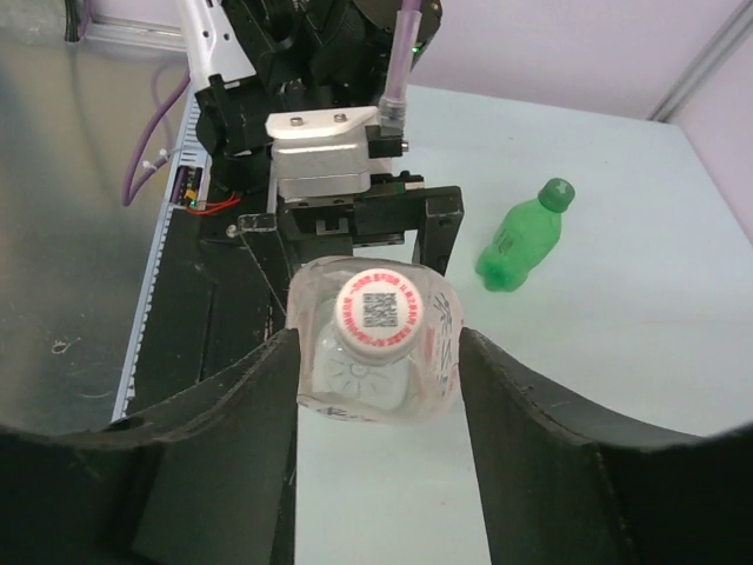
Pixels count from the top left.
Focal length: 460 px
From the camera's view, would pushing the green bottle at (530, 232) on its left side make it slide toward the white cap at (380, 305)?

No.

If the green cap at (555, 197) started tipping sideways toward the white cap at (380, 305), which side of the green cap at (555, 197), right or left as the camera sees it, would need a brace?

Left.

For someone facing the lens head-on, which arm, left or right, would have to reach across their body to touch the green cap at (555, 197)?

Right.

